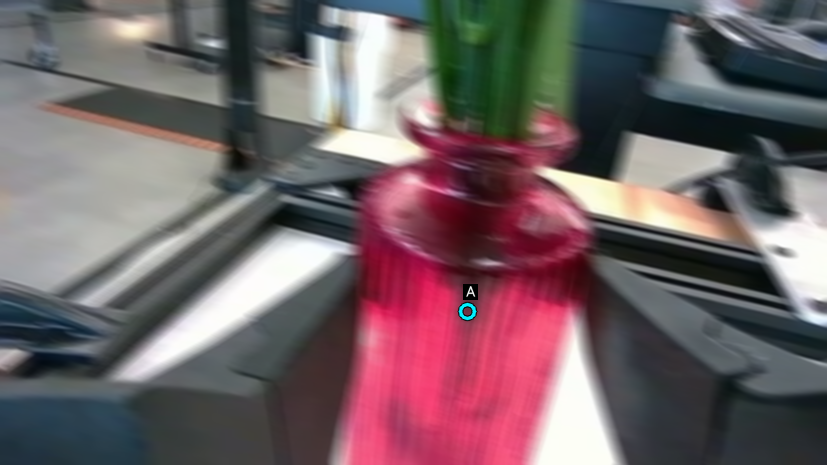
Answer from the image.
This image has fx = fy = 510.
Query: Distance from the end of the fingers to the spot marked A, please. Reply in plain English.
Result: The Euclidean distance from the gripper fingertips to the spot marked A is 0.6 inches.
